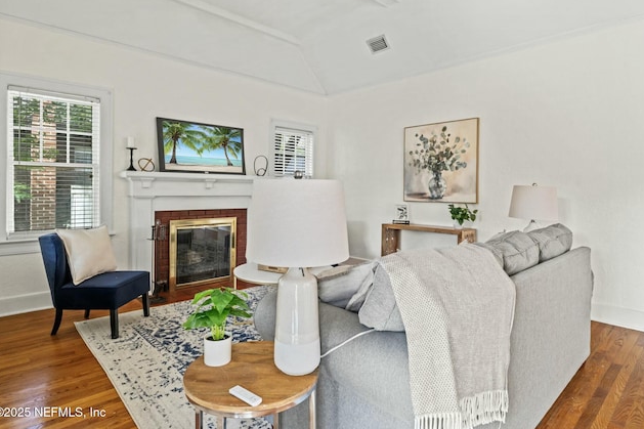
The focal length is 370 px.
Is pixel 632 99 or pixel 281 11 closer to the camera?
pixel 632 99

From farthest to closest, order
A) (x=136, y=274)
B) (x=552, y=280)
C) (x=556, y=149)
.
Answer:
(x=556, y=149) > (x=136, y=274) > (x=552, y=280)

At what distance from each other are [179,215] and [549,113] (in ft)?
14.0

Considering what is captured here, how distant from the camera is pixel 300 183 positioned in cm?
124

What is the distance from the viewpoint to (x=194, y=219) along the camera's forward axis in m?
4.56

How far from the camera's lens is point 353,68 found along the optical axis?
5.38 metres

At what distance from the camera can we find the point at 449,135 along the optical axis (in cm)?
470

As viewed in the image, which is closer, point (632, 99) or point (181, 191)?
point (632, 99)

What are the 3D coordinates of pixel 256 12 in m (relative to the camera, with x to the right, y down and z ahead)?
(-0.78, -2.38, 4.34)

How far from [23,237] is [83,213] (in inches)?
21.5

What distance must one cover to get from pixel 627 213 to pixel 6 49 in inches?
232

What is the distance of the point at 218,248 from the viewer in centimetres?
485

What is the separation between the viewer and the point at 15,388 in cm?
215

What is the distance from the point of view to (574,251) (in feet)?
7.47

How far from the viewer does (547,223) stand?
13.0ft

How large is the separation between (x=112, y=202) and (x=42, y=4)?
1.94 meters

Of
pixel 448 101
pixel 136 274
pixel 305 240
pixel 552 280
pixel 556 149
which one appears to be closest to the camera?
pixel 305 240

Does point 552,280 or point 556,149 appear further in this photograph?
point 556,149

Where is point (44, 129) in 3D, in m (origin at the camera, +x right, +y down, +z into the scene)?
(-2.70, -0.83, 3.57)

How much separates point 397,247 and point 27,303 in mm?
4316

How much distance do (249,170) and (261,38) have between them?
1.75 m

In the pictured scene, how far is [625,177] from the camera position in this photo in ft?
11.2

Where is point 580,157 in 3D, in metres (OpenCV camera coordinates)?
(2.57, -0.57, 3.69)
